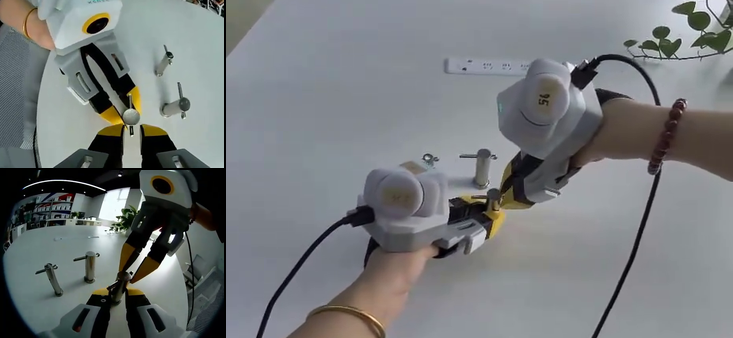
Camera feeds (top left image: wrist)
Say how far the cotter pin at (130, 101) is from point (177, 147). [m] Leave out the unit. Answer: 0.134
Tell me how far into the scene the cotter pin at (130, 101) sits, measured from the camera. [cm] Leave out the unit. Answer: 13.3
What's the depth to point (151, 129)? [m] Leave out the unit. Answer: 0.090
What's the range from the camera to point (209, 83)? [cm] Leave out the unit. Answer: 17.3
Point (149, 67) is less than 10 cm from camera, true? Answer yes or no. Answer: no
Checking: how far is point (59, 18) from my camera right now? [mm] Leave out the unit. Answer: 62
